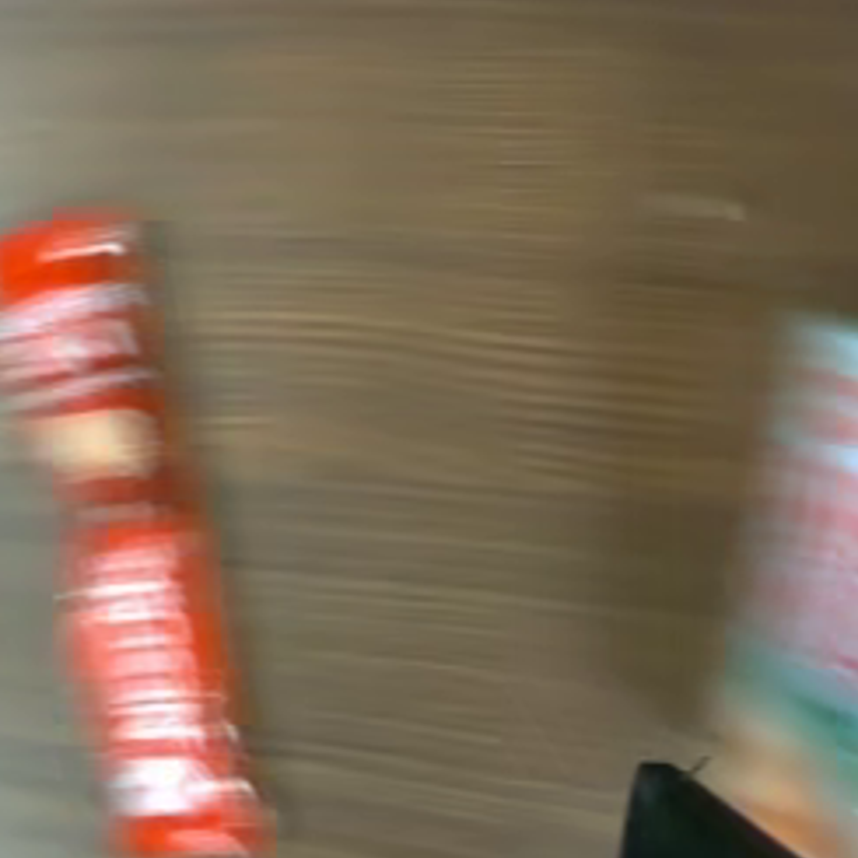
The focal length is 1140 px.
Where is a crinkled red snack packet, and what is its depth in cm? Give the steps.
Pixel: (61, 334)
Edges: (39, 227), (185, 854)
Size in pixels = sqrt((185 - 39)^2 + (854 - 227)^2) = 644 px
True size ≈ 15.7 cm
Depth = focal length * true size / size in pixels = 1140 * 15.7 / 644 = 27.8 cm
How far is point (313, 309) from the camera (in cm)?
26.3
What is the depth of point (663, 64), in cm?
24.6
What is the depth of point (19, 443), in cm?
27.9
